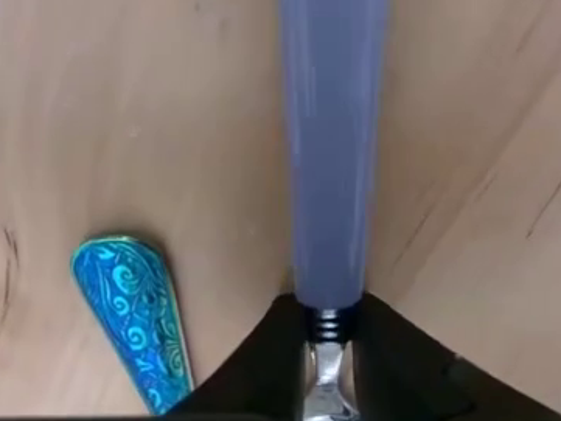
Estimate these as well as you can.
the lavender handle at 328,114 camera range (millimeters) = 82
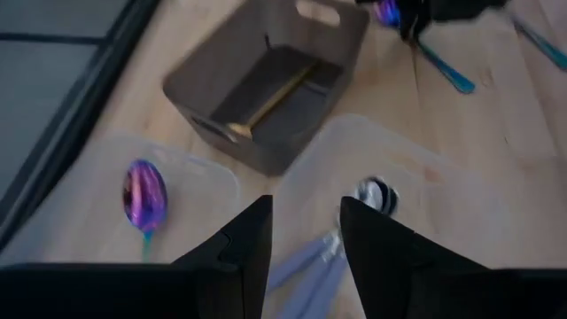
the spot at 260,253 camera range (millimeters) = 77
